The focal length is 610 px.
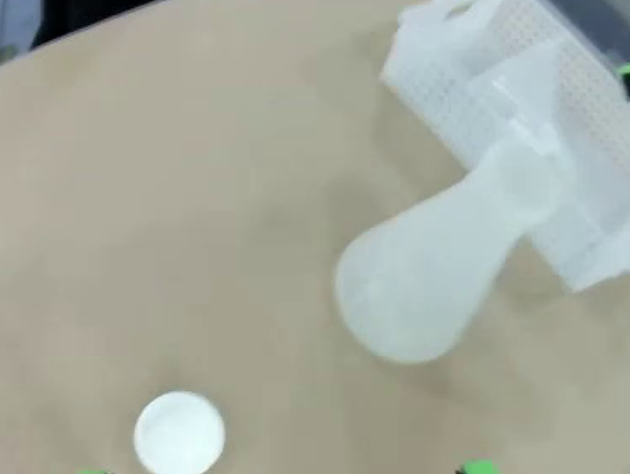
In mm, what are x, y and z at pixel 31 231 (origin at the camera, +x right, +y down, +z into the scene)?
(-192, -7, 386)

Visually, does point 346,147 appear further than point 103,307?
Yes

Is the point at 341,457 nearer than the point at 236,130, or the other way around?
the point at 341,457

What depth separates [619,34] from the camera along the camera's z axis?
2.579m

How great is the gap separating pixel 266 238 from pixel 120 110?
0.511 ft

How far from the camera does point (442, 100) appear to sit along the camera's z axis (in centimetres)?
52.1

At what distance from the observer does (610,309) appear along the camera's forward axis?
52.4 centimetres

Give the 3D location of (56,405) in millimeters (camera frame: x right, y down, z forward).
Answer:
(-157, 99, 337)

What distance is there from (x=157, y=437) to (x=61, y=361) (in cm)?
7.8

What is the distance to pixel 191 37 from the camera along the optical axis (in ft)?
1.708

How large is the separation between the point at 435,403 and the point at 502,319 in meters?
0.102

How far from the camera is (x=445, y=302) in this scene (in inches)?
14.81

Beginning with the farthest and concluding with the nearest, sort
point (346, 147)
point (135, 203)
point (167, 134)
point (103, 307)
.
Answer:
point (346, 147) → point (167, 134) → point (135, 203) → point (103, 307)

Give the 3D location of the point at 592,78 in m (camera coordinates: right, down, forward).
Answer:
(0.296, -0.176, 0.597)

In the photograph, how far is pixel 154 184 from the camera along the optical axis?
434mm

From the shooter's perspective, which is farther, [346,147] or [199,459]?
[346,147]

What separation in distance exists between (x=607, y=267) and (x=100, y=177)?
405mm

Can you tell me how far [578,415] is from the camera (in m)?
0.456

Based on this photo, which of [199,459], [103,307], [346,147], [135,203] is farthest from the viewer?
[346,147]

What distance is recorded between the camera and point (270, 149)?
0.483 metres

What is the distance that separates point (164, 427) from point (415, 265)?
18.1 cm

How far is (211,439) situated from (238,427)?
0.075 ft

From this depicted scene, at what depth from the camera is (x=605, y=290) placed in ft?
1.749
